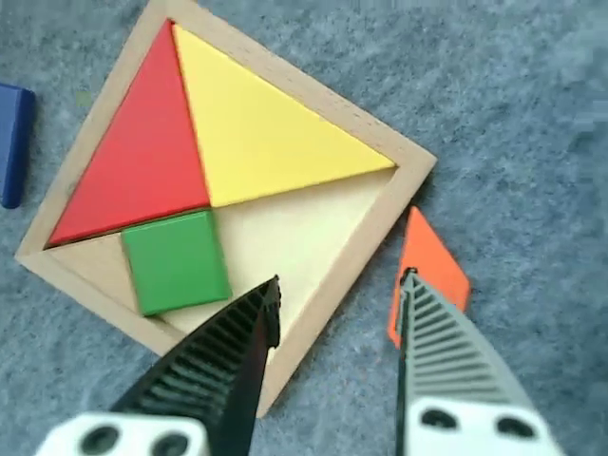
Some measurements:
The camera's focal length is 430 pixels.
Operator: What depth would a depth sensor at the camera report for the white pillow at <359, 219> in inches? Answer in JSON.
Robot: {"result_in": null}
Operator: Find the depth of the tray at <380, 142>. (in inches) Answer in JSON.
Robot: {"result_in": 6.1}
